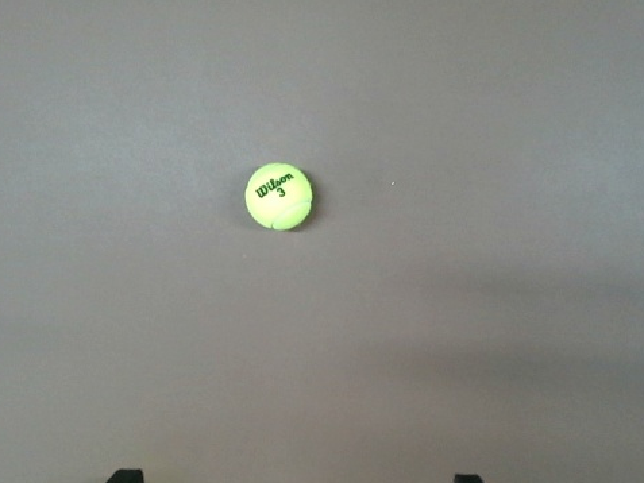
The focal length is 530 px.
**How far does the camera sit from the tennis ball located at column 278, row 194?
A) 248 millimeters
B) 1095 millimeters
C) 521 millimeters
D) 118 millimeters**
C

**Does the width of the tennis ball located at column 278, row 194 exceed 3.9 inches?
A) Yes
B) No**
B

